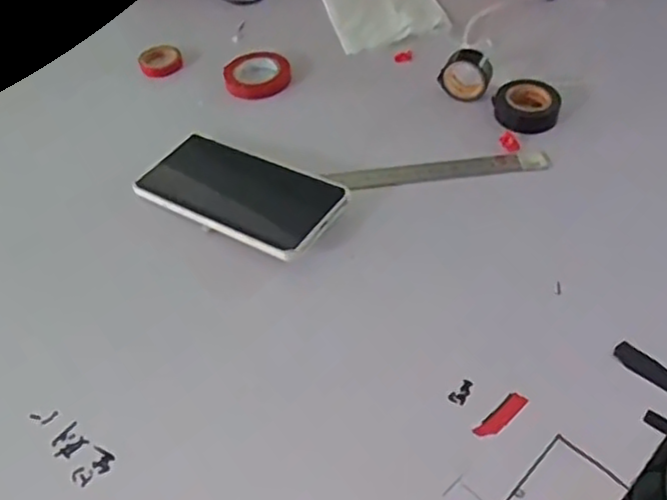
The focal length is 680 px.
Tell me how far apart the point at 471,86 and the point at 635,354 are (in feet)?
0.924

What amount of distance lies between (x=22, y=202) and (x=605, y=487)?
1.680ft

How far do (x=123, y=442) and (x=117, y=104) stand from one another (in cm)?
30.7

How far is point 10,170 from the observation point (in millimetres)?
610

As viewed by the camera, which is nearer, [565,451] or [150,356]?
[565,451]

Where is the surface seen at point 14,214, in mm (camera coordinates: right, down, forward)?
(-280, -31, 595)

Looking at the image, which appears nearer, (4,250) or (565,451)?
(565,451)

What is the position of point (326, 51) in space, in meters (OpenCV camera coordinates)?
(-0.006, -0.197, 0.673)

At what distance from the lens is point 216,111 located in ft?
2.035

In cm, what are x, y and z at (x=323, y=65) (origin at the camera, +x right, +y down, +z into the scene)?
(-0.9, -18.0, 66.1)

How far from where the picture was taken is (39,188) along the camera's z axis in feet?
1.987

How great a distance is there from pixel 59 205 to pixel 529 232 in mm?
407

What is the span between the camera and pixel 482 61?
0.582 meters

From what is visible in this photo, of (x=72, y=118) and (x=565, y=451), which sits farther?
(x=72, y=118)

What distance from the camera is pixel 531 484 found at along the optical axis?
1.222 ft

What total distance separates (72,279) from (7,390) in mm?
105

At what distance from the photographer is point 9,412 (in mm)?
544

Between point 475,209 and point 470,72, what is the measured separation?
5.39 inches

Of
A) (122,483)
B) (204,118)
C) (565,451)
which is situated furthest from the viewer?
(204,118)

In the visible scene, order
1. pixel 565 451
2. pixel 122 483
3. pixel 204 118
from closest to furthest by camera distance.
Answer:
pixel 565 451 → pixel 122 483 → pixel 204 118

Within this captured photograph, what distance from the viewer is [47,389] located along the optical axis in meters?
0.563

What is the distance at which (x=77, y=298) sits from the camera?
592 mm

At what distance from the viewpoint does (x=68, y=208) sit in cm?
60.4
